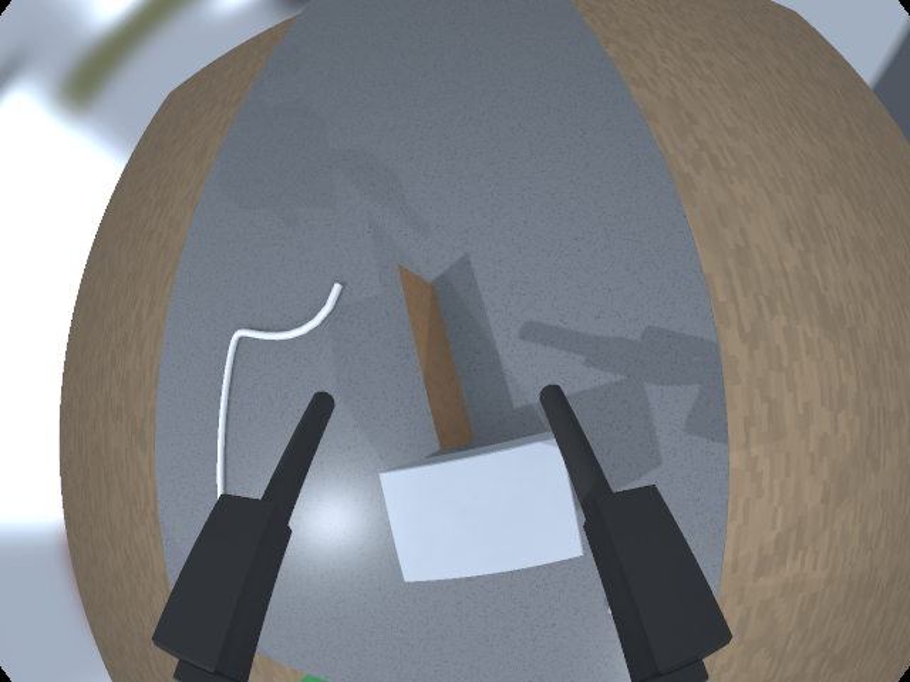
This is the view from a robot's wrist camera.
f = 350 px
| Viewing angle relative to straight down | 18° |
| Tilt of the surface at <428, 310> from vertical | 13° |
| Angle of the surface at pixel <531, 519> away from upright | 90° |
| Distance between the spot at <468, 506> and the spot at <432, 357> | 0.10 metres |
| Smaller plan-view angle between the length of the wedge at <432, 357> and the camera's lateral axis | 75° |
